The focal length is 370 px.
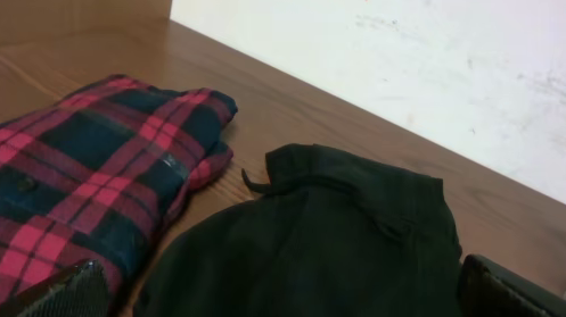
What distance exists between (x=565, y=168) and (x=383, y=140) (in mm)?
270

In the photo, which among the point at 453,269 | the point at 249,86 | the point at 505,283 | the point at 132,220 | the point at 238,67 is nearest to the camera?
the point at 505,283

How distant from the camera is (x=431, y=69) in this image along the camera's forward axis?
566mm

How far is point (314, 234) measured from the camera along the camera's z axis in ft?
0.907

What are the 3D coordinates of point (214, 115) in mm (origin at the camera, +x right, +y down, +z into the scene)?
(-68, -43, 367)

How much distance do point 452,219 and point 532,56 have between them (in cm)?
29.4

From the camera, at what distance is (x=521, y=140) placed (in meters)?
0.556

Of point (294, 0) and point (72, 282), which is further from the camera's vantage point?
point (294, 0)

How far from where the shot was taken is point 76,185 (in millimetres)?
244

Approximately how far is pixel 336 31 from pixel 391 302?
464 millimetres

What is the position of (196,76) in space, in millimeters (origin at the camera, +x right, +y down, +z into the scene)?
(-129, -122, 542)

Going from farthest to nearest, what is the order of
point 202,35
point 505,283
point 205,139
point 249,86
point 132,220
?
point 202,35 > point 249,86 > point 205,139 > point 132,220 > point 505,283

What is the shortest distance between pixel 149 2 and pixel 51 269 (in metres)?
0.571

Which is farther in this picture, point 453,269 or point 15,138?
point 453,269

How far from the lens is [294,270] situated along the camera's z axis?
24.7 centimetres

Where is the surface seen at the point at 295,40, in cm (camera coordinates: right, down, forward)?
(2.1, -20.5, 63.3)

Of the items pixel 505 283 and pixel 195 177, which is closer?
pixel 505 283

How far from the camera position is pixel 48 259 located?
208 mm

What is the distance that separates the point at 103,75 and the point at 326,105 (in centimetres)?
32.9

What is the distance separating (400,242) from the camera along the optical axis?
0.307m

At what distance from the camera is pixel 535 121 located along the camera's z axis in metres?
0.538

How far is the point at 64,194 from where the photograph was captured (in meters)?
0.235

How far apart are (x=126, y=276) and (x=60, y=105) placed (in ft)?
0.551
